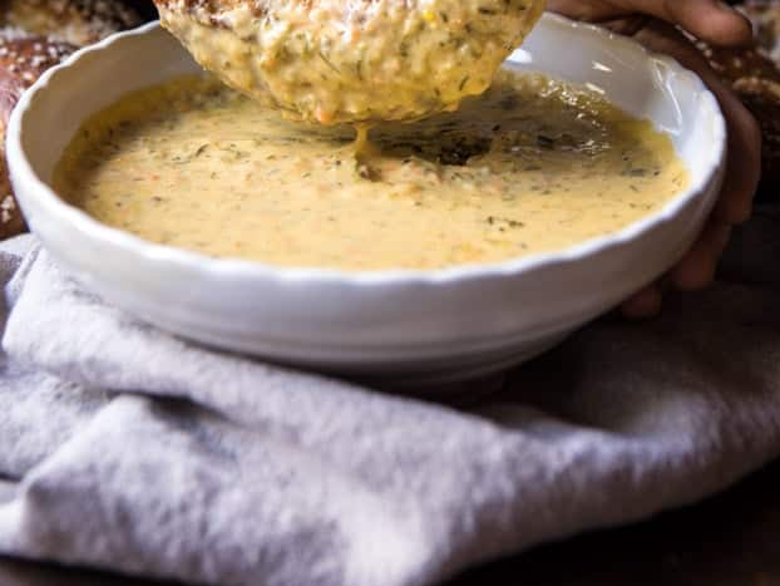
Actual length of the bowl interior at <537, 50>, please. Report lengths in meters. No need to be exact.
About 0.19 m, I think.
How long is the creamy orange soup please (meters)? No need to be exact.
It comes to about 0.16 m.
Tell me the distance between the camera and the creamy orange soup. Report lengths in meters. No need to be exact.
0.57 m or so.
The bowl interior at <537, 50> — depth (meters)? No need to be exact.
Maybe 0.66 m.
